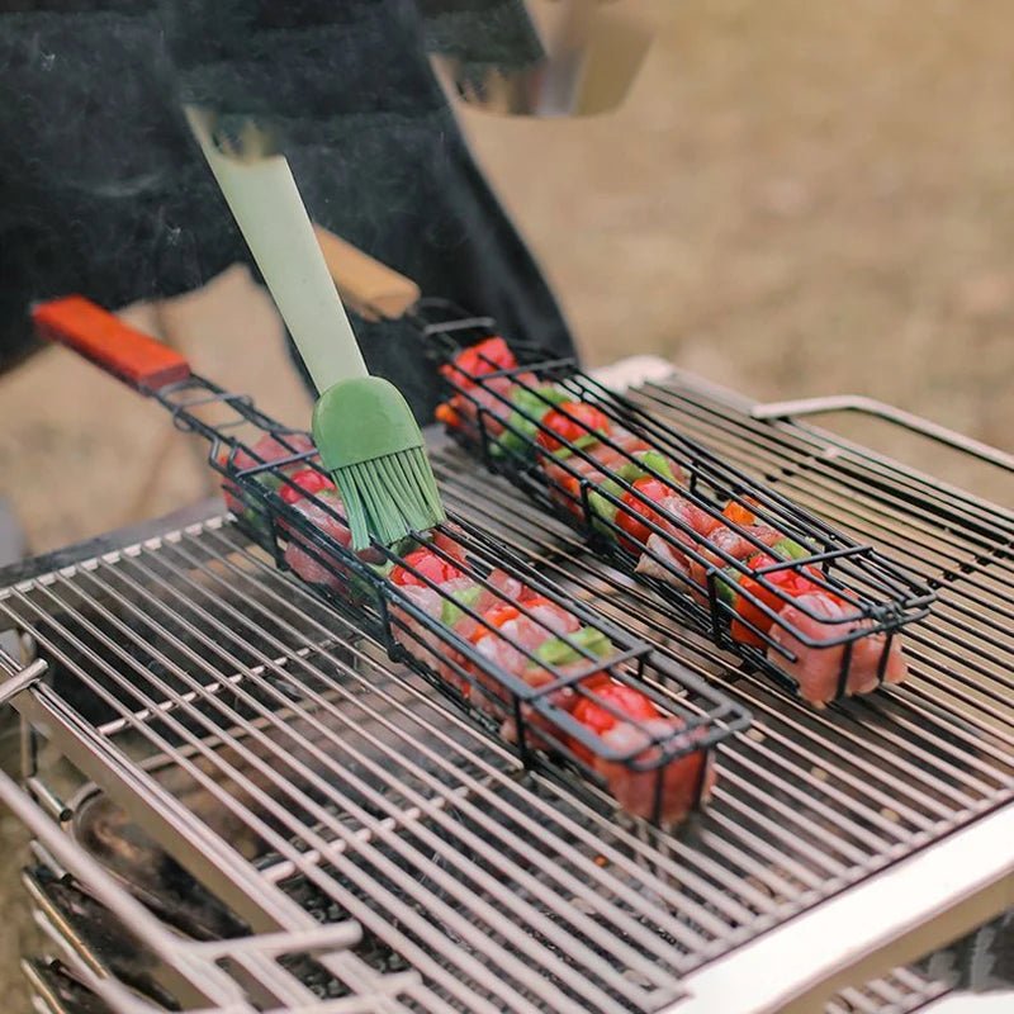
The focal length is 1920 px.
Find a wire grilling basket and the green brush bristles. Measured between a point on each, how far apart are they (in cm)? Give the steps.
Wire grilling basket: at (463, 614), depth: about 65.4 cm
Green brush bristles: at (389, 497), depth: about 68.4 cm
Difference across the image: about 4.8 cm
Depth difference = 68.4 - 65.4 = 3.0 cm
Straight-line distance = sqrt(difference across the image^2 + depth difference^2) = sqrt(4.8^2 + 3.0^2) = 5.7 cm
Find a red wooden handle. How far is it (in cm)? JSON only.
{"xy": [109, 342], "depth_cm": 80.7}
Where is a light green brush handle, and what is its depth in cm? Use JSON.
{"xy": [283, 250], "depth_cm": 70.0}
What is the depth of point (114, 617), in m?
0.703
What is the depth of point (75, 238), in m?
0.839
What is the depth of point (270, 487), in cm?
74.0
